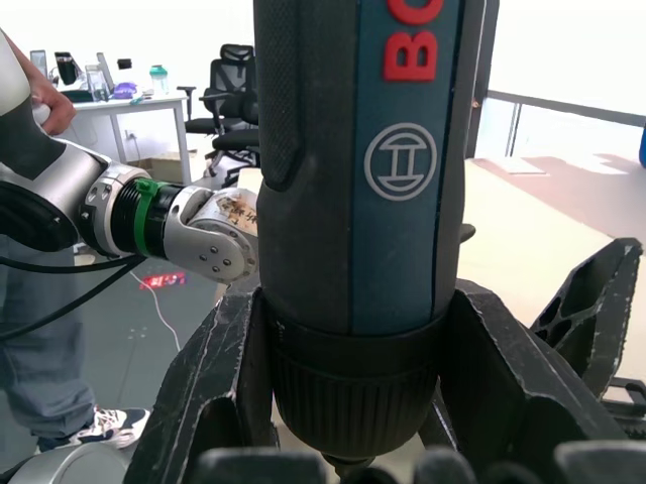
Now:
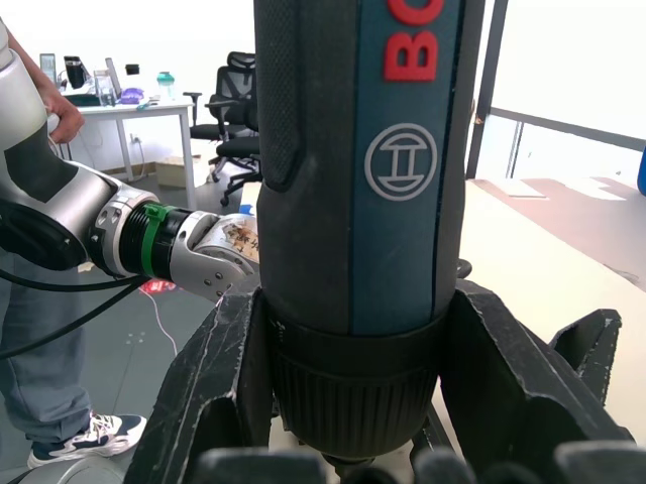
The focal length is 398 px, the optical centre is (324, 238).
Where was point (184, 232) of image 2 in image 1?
[177, 206]
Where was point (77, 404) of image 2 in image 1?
[80, 399]
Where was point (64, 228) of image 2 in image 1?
[52, 206]
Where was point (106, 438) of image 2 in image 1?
[111, 431]
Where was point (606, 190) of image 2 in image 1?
[607, 164]
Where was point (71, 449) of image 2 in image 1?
[76, 443]
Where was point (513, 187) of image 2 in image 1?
[513, 164]
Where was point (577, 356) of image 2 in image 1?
[594, 291]
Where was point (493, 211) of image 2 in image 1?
[493, 188]
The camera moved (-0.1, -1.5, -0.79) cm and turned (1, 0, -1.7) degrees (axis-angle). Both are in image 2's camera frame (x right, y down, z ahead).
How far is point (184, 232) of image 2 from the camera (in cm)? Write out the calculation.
In image 1: (177, 206)
Lens distortion: small
Corrected for the turn = (177, 206) rotated by (-1, 0, 1.7) degrees = (178, 209)
Parallax in y = 209 - 232 = -23 px
Pixels from centre = 209 - 238 = -29 px
Depth = (focal length * move down - pixels from centre * move ahead) / parallax = (398 * (-1.5) - (-29) * (-0.79)) / (-23) = (-597 - 22.91) / (-23) = -619.91 / (-23) = 27.0 cm
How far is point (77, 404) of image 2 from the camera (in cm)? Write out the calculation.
In image 1: (80, 399)
Lens distortion: small
Corrected for the turn = (80, 399) rotated by (-1, 0, 1.7) degrees = (73, 400)
Parallax in x = 73 - 77 = -4 px, too small to triangulate
Depth ≈ 90.0 cm
